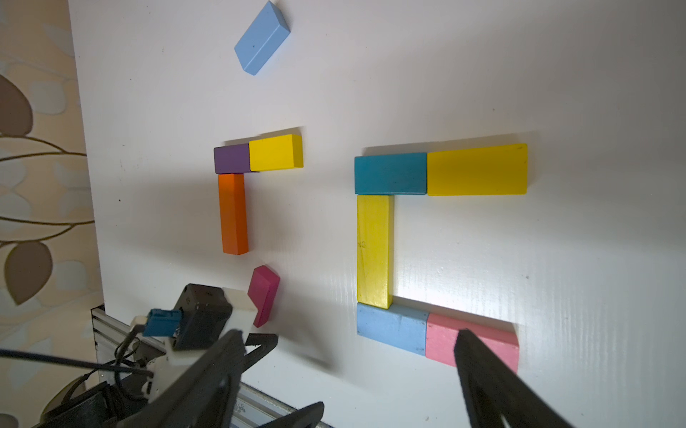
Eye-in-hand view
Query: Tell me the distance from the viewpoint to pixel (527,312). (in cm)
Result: 16.7 cm
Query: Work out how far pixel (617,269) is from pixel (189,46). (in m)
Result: 0.457 m
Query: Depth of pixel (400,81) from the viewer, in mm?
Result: 192 mm
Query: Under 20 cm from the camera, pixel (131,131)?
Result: No
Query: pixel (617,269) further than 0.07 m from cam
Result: Yes
